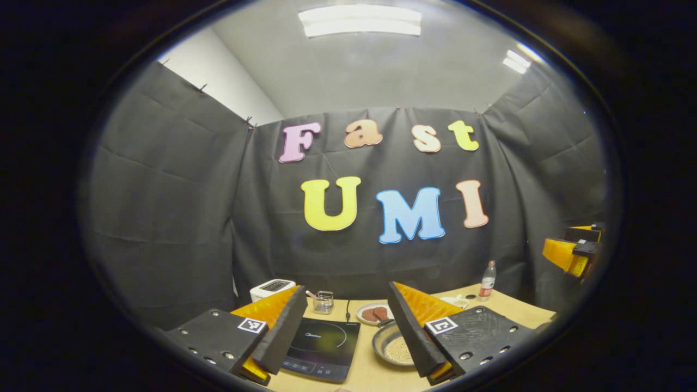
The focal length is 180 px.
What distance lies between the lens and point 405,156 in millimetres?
1010

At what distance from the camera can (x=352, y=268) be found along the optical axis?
87.6cm

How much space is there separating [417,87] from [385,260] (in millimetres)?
2638

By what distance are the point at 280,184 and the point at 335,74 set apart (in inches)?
85.38

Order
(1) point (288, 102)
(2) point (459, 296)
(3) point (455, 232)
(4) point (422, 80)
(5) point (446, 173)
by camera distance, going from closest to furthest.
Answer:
(2) point (459, 296) < (3) point (455, 232) < (5) point (446, 173) < (4) point (422, 80) < (1) point (288, 102)

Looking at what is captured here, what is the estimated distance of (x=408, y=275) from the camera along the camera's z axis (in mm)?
809

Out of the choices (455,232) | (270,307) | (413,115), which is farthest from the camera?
(413,115)

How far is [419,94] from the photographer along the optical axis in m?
2.039

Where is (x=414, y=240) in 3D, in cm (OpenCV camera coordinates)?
(35.3, 25.1, 86.2)

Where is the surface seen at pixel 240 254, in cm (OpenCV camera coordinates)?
(-69.6, 40.8, 92.1)

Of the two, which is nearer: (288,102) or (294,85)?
(294,85)

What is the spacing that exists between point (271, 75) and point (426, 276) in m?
3.244

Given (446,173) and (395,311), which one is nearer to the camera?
(395,311)

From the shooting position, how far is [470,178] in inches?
36.05

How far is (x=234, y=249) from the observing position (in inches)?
36.52

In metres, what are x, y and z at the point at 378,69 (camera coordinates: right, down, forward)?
(0.428, -2.096, 1.801)

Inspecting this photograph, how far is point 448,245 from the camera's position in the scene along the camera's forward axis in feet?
2.680

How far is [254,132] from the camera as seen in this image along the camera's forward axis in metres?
1.275

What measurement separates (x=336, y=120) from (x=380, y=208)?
823 mm

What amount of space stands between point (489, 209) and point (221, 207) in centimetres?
170.9

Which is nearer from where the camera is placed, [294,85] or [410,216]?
[410,216]

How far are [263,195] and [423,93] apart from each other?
8.719ft

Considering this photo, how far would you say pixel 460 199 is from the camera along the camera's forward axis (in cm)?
88.4
